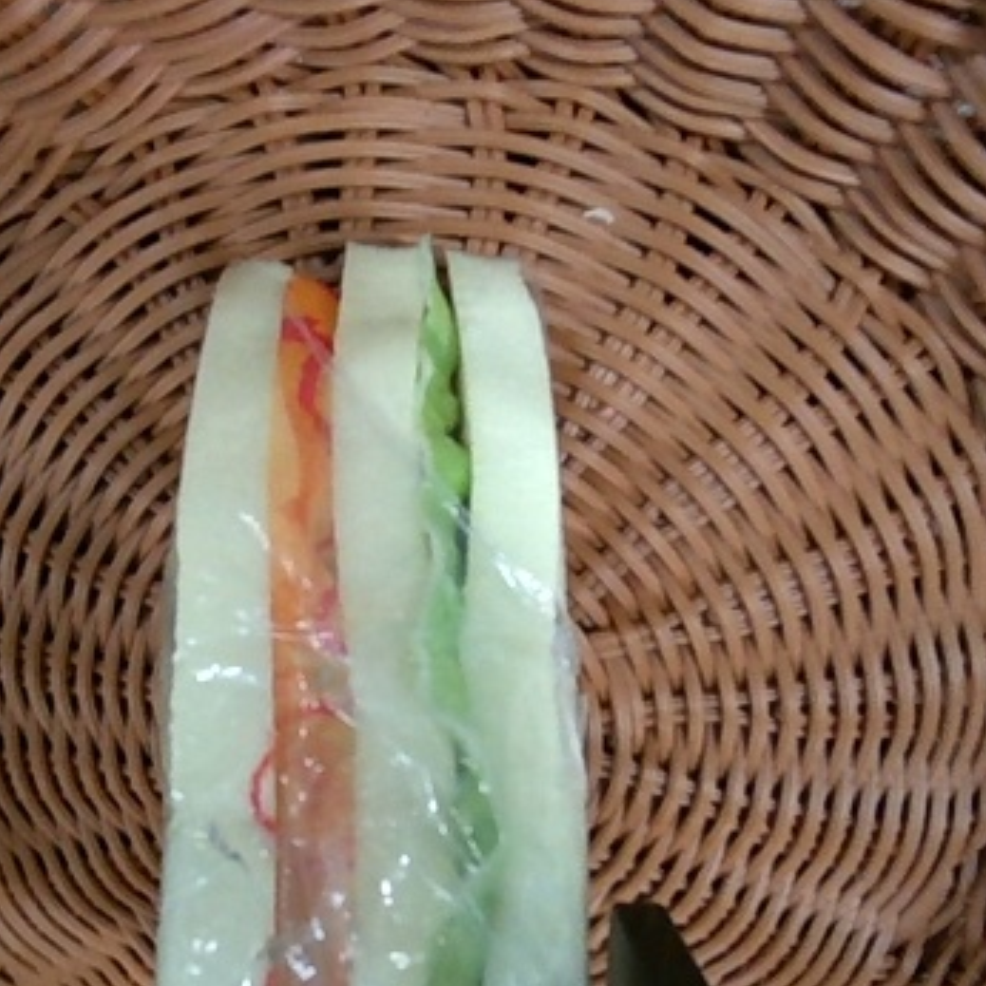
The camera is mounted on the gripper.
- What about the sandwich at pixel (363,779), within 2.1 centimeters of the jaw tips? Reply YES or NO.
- NO
